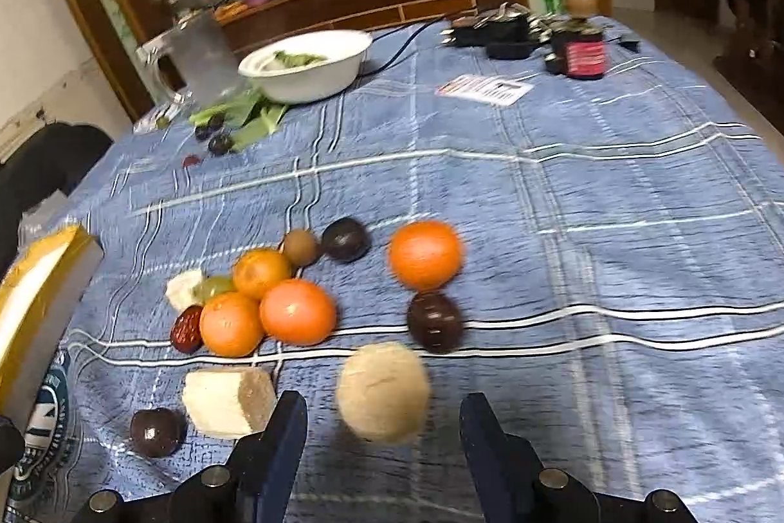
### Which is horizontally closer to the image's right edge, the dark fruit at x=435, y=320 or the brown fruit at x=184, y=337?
the dark fruit

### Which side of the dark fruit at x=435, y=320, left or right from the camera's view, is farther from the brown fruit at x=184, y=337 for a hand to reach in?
right

